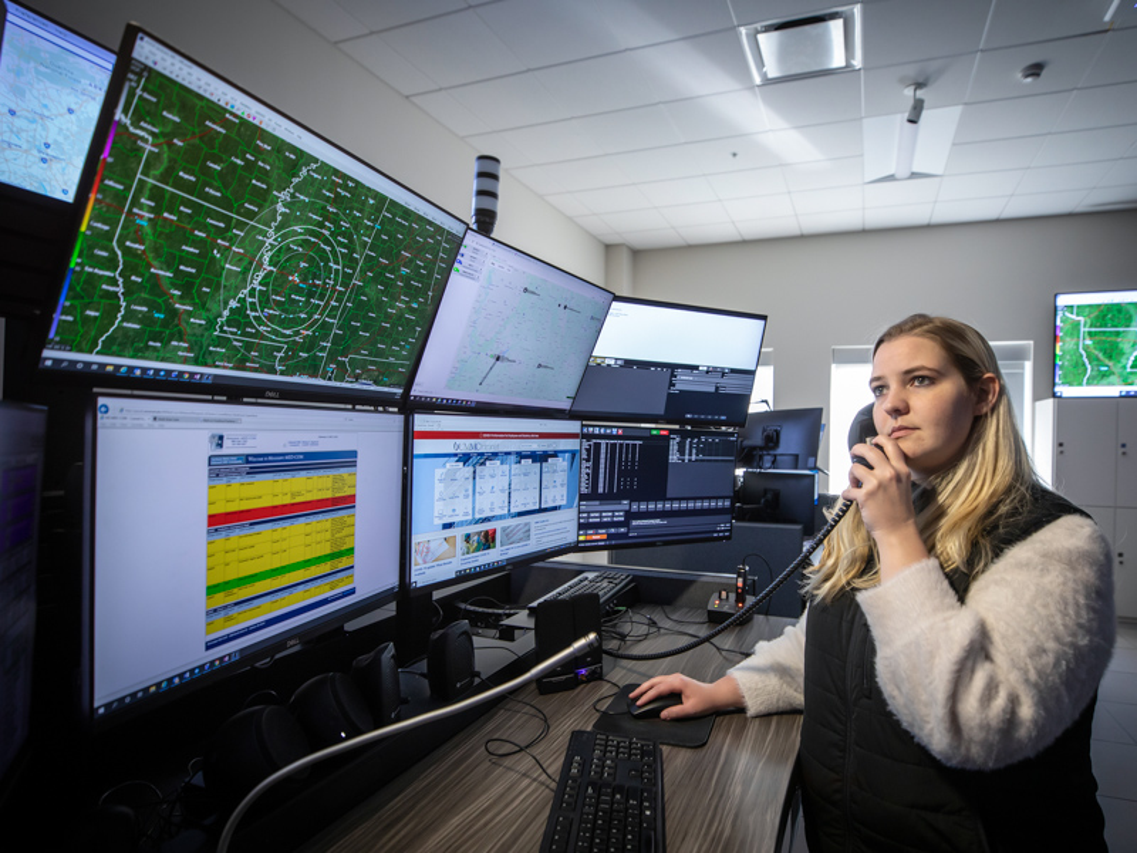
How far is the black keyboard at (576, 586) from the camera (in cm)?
180.3
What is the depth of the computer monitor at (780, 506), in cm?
268.9
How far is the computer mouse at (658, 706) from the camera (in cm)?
116.2
